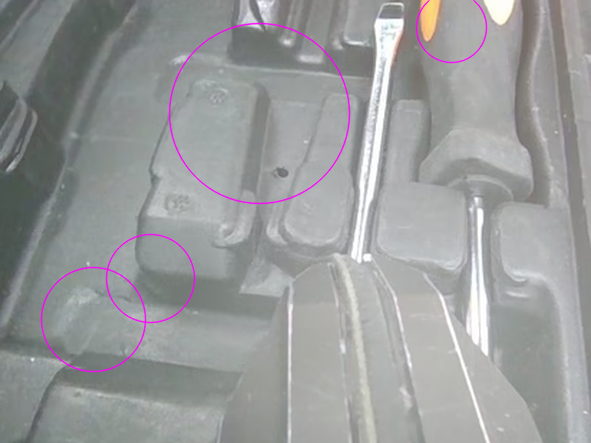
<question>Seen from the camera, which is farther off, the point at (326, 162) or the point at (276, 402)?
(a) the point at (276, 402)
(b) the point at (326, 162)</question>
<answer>(b) the point at (326, 162)</answer>
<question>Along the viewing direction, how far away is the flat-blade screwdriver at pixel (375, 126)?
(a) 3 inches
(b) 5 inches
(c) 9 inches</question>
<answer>(b) 5 inches</answer>
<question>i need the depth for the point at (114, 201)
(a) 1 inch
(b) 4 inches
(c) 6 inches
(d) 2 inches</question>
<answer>(c) 6 inches</answer>
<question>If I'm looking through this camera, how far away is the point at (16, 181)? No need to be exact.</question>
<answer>5 inches</answer>
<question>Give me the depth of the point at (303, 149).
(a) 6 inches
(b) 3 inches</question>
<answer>(a) 6 inches</answer>
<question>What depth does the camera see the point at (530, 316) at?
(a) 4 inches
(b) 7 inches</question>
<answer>(a) 4 inches</answer>
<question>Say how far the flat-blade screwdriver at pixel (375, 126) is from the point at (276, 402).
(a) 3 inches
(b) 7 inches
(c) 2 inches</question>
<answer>(a) 3 inches</answer>
